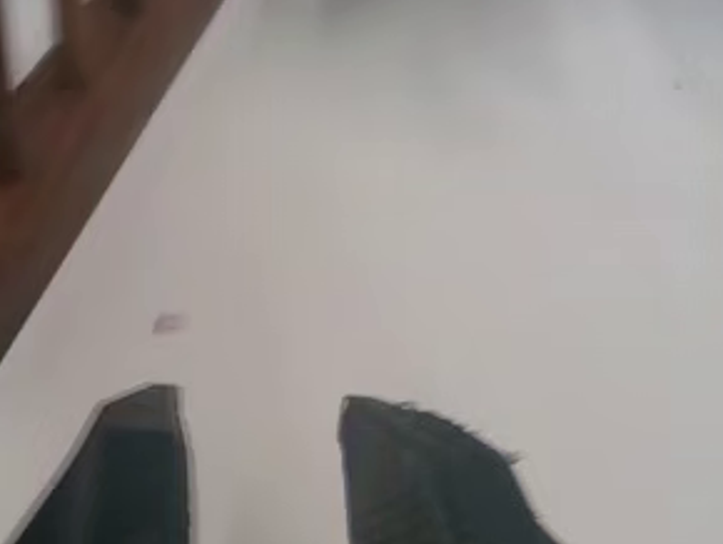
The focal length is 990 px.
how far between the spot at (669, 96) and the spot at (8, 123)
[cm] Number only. 16.2
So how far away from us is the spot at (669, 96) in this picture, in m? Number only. 0.261
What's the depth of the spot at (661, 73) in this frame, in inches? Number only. 10.6
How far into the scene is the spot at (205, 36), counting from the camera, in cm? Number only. 27.0
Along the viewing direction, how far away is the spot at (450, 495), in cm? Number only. 7.7
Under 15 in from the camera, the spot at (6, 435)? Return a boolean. true
